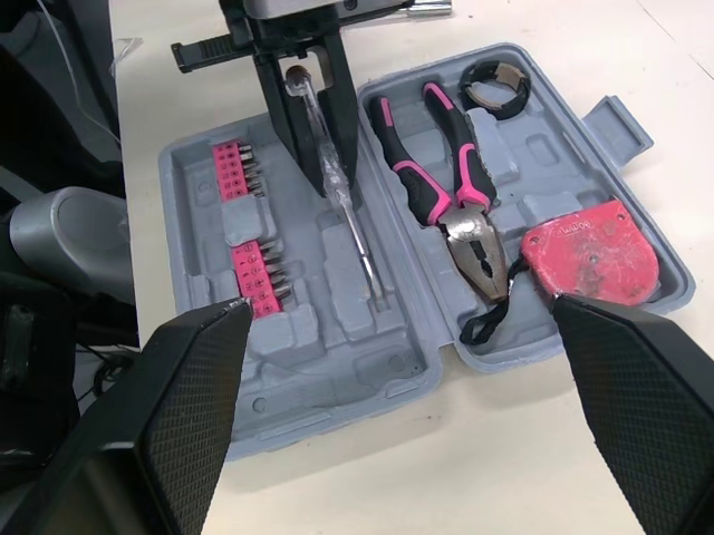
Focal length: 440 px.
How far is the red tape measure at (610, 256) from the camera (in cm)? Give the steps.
True span ≈ 5.6 cm
Endpoints: (538, 280), (650, 244)
Apparent span = sqrt((650 - 538)^2 + (280 - 244)^2) = 118 px
Distance from the camera = focal length * true span / apparent span = 440 * 5.6 / 118 = 20.9 cm
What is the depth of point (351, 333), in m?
0.22
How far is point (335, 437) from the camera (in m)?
0.21
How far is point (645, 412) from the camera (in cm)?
6.8
